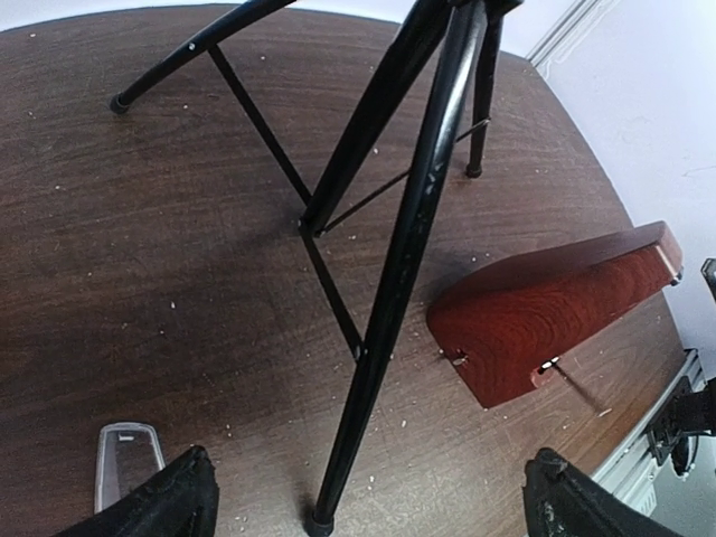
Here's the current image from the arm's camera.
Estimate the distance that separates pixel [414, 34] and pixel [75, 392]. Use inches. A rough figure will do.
11

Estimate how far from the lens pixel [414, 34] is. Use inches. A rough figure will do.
5

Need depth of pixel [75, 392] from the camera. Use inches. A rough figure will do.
8

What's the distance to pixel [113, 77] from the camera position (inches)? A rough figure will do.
12

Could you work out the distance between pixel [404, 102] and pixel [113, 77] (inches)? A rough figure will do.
13

